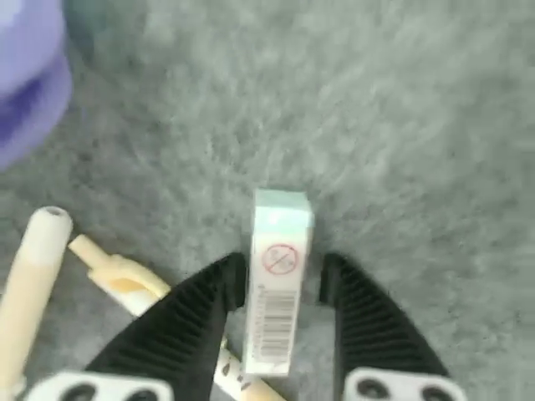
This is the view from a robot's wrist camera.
1. Determine the physical width of the white eraser.
1) 7.1cm 2) 3.3cm 3) 1.5cm 4) 15.4cm
3) 1.5cm
2. Looking at this photo, what's the depth of the white eraser?
1) 12.1cm 2) 22.0cm
1) 12.1cm
